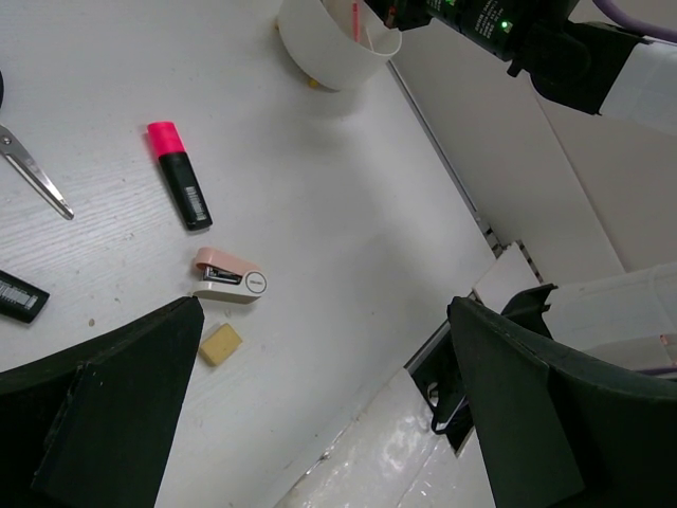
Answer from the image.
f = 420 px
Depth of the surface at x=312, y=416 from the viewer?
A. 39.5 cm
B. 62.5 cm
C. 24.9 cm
A
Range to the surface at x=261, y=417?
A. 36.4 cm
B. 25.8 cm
A
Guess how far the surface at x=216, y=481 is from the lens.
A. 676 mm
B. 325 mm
B
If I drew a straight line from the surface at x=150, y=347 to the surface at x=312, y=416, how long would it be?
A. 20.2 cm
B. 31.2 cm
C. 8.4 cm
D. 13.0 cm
B
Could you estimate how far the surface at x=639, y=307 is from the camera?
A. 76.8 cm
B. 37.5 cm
B
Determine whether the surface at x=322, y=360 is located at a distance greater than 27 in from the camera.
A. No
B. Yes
A
